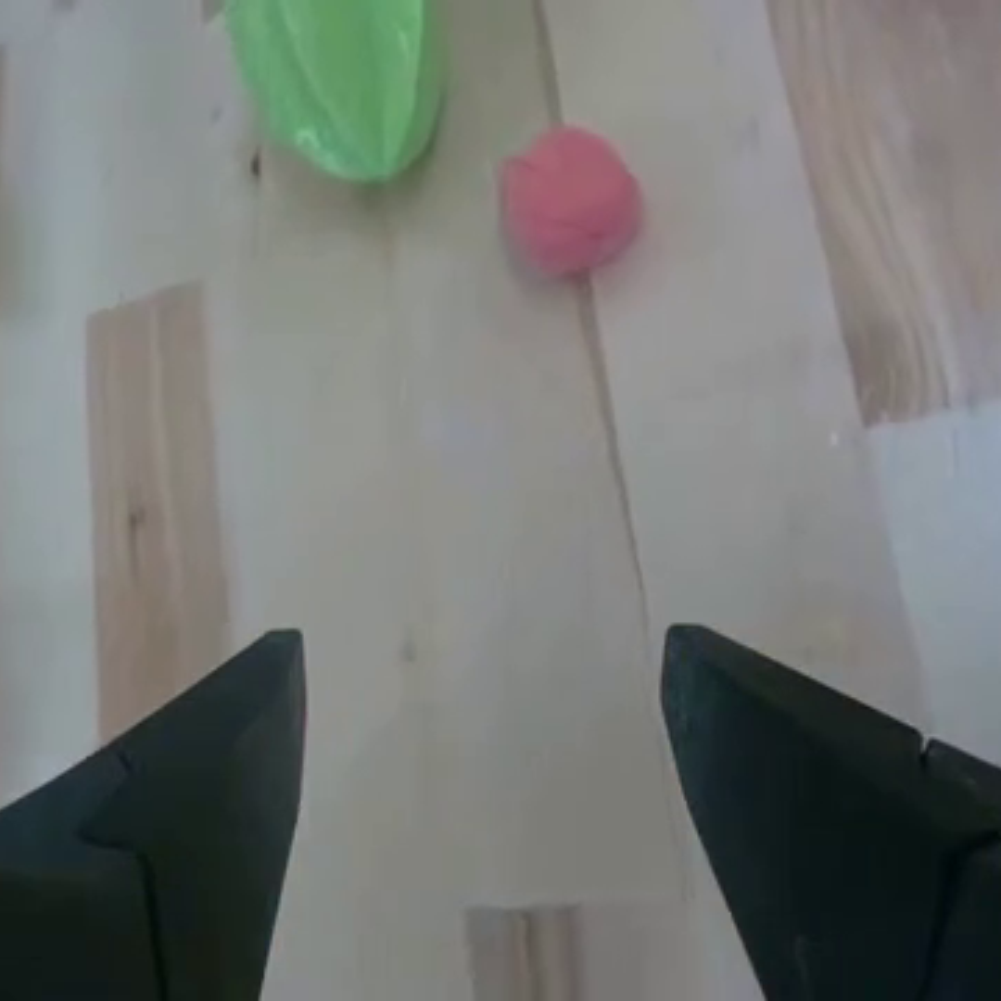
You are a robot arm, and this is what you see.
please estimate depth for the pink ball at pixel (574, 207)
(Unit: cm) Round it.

17 cm

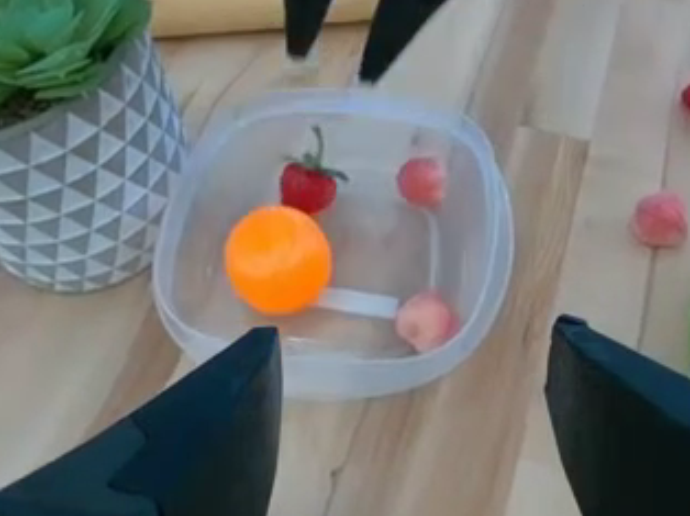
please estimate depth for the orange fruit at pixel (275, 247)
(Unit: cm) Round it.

34 cm

